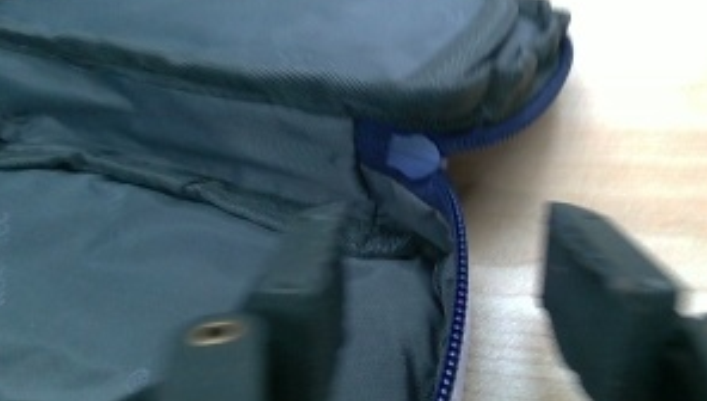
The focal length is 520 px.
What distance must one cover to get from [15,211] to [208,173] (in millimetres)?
74

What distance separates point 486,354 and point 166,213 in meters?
0.106

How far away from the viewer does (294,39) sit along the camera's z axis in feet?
0.463

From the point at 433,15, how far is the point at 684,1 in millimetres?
92

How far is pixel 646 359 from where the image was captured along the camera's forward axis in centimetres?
6.7

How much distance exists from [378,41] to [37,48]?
0.106 metres

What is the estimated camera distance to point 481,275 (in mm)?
139

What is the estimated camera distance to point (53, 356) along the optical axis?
5.96 inches

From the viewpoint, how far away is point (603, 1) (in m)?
0.177

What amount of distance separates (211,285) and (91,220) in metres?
0.053

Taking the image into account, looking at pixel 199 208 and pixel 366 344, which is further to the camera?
pixel 199 208

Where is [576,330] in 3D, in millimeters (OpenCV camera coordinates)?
(36, 21, 79)

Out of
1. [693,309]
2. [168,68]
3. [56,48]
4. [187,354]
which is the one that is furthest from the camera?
[56,48]

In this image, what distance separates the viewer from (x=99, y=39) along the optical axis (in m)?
0.152

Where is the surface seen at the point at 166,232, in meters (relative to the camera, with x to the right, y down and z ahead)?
(-0.057, 0.010, 0.164)

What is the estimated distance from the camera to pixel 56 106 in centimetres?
18.4

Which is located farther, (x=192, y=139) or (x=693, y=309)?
(x=192, y=139)

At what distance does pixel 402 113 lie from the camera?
11.3cm

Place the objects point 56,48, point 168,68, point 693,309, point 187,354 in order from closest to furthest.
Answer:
point 187,354 < point 693,309 < point 168,68 < point 56,48

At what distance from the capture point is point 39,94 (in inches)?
7.17

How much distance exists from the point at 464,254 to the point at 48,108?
6.41 inches

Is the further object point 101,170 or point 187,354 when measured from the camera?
point 101,170

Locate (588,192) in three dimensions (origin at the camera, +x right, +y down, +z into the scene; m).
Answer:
(0.067, -0.002, 0.142)
